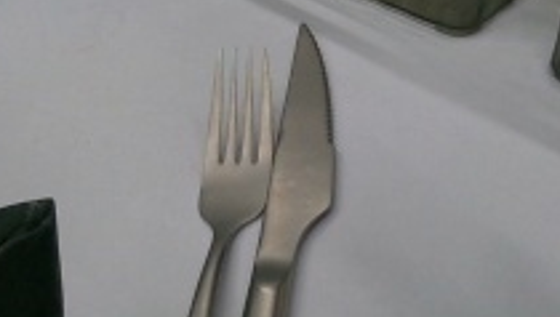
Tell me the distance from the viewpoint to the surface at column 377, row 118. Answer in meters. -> 0.204m.
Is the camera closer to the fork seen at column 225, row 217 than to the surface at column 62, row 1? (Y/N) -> Y.
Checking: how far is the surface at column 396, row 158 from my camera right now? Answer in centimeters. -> 19.1cm.
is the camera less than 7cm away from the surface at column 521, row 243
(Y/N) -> N.
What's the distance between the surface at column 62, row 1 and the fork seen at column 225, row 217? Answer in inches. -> 6.9in.
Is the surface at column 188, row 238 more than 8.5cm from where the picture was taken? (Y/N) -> Y.
